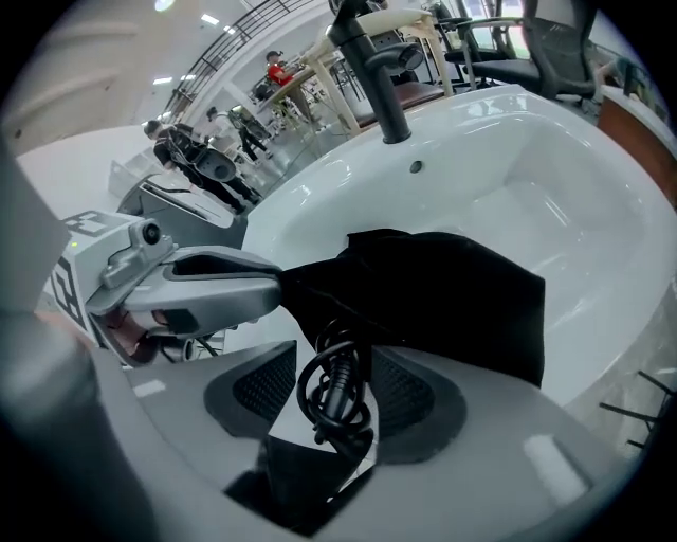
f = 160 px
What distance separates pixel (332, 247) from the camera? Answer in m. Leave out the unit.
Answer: 0.309
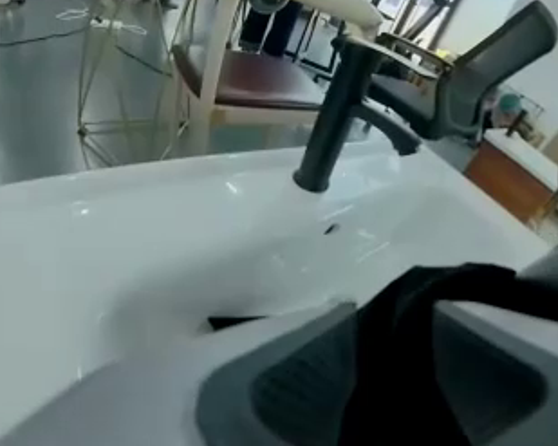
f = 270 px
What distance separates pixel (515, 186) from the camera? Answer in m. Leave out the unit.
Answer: 0.915
